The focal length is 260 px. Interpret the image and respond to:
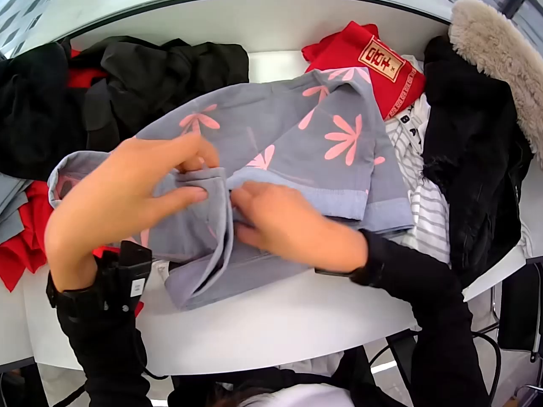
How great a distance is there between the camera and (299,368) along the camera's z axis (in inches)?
12.80

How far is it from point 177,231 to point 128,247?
7.7 cm

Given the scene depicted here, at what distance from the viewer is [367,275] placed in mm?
245

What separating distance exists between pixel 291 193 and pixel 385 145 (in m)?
0.175

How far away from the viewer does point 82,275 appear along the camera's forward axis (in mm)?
143

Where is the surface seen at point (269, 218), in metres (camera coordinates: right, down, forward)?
(-0.001, 0.014, 0.247)

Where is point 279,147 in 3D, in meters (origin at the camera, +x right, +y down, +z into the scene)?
(0.012, -0.075, 0.348)

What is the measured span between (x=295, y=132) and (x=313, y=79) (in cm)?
11.4

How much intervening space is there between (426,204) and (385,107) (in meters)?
0.162

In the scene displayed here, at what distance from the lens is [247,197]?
0.872 ft

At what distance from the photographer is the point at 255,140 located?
360 mm

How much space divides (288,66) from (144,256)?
1.206 ft

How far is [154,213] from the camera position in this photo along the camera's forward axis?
16.0 cm

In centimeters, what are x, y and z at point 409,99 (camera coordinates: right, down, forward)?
(23.6, -17.5, 36.8)

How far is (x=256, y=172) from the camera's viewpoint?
1.040 ft

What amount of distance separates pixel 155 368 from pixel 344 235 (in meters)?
0.279

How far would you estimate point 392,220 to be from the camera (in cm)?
31.2

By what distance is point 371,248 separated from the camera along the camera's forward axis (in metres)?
0.244
